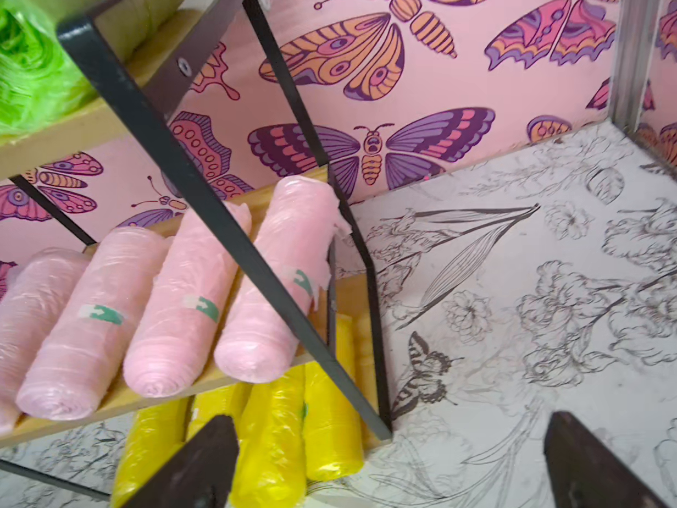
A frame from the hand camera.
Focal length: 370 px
What is the fingertip distance to the yellow roll at (330, 424)? Use a full sentence.

Measured at the fingertips, my distance to the yellow roll at (330, 424) is 273 mm.

